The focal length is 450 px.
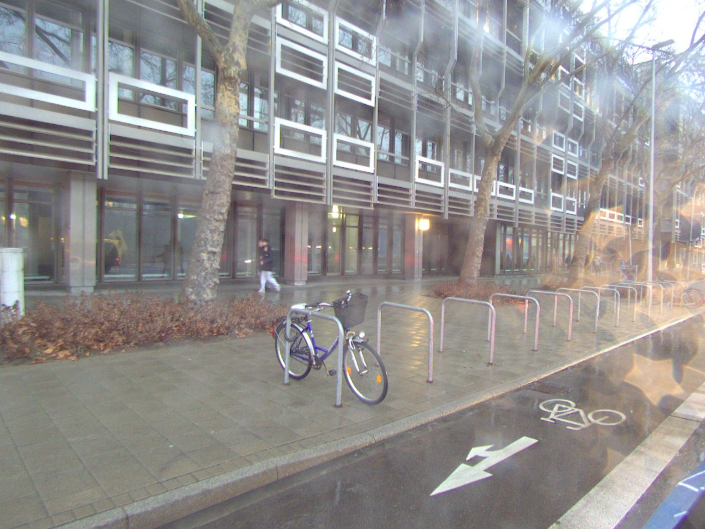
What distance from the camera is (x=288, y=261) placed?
17.1m

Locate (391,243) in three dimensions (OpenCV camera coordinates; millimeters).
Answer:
(2149, -1117, 25229)

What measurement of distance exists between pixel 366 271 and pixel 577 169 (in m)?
18.8

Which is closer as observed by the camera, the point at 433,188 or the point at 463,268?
the point at 463,268

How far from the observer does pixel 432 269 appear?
27870 millimetres

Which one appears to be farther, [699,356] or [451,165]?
[451,165]

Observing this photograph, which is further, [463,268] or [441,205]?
[441,205]

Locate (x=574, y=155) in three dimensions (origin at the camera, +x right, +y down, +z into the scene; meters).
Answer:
(15.59, -7.43, 32.61)

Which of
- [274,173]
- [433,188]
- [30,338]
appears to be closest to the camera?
[30,338]

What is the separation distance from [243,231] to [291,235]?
3.41 m

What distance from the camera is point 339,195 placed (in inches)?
638

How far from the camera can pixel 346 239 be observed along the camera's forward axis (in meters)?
22.5

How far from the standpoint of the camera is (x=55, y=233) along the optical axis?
1348cm

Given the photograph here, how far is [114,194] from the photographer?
1501 centimetres

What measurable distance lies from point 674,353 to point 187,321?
25.8 feet

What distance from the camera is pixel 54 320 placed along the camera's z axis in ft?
21.1

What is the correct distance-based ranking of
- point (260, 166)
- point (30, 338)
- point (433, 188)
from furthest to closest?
point (433, 188)
point (260, 166)
point (30, 338)

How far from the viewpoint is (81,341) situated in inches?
234

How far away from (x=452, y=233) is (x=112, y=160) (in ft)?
71.4

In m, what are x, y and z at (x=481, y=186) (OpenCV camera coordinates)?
(4.40, -2.58, 15.69)

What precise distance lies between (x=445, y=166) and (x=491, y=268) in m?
8.87

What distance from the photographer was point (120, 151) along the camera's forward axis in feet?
38.9

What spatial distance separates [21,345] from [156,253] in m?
22.3
